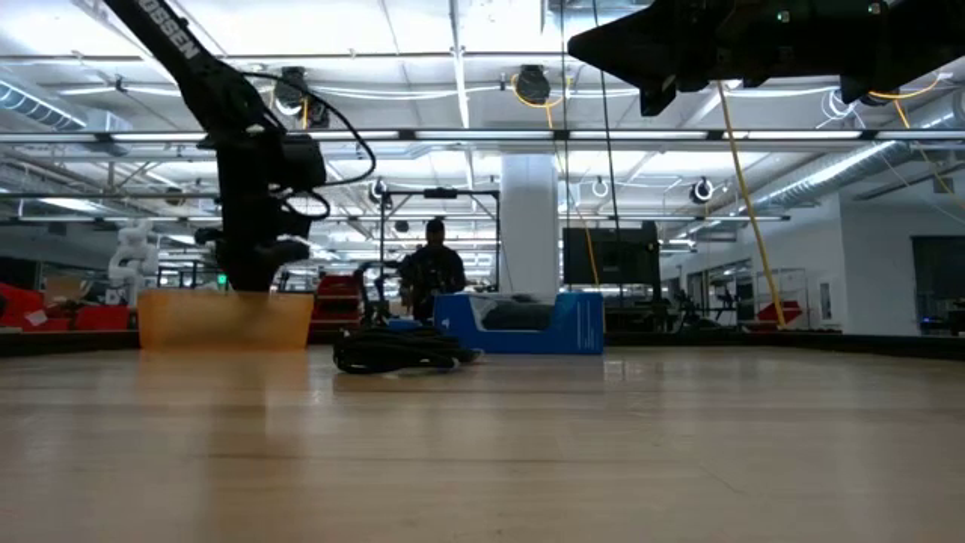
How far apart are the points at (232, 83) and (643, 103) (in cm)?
45.4
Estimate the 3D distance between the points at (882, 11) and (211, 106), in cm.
62.2
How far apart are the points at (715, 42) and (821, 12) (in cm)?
9.1
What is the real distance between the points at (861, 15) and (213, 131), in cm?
61.0
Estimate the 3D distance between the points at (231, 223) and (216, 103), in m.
0.138
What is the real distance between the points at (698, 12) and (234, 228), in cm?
53.2
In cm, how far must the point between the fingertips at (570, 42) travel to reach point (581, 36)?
0.9
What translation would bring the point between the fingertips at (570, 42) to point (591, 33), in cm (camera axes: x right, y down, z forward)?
1.4, -0.2, -0.9
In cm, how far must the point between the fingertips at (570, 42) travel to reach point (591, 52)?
1.9
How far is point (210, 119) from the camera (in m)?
0.581
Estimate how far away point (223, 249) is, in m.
0.630
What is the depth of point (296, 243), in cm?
58.0
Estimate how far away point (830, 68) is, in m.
0.348
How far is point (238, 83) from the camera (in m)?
0.573
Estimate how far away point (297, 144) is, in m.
0.648
